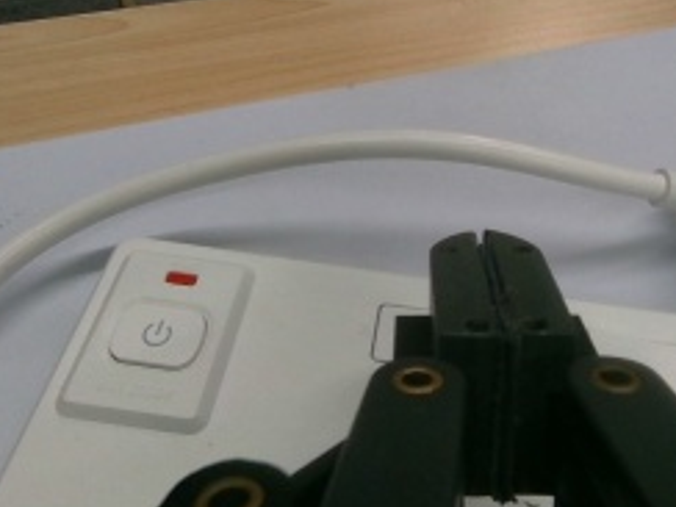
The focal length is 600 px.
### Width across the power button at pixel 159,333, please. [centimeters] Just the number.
1.8

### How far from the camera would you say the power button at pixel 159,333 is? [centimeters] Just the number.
12.3

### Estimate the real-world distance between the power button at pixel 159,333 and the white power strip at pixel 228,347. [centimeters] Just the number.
1.4

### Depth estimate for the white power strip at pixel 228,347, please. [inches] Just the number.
4.9

